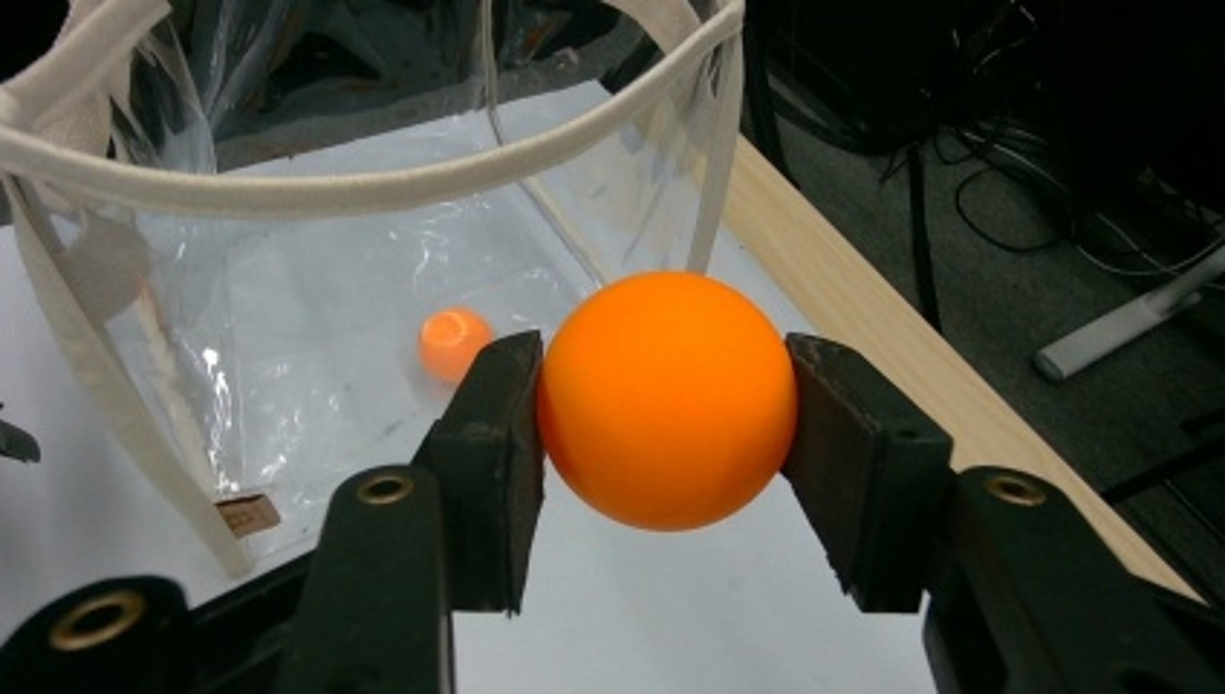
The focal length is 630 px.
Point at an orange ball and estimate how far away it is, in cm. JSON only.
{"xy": [457, 333], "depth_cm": 32.2}
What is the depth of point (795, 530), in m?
0.326
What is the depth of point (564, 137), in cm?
15.8
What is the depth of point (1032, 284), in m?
1.365
